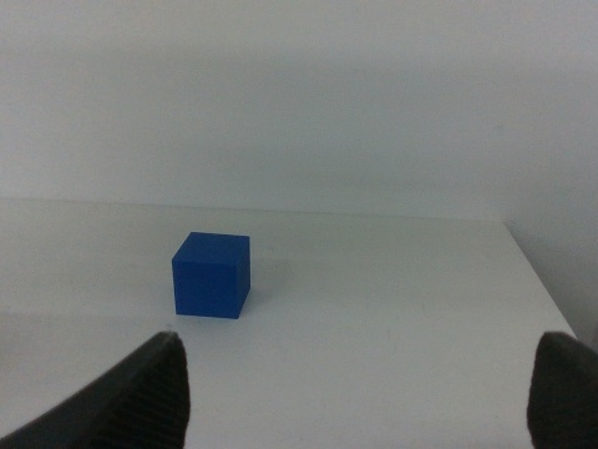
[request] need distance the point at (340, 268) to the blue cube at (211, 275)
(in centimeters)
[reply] 14.7 centimeters.
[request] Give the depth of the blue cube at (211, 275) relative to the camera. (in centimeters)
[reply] 43.9 centimeters.
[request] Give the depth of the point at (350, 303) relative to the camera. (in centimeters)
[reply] 48.2 centimeters.
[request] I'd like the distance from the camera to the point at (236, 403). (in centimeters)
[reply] 36.7 centimeters.
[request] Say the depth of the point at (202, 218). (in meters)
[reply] 0.629 meters.
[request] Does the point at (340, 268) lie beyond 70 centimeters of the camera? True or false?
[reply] False.
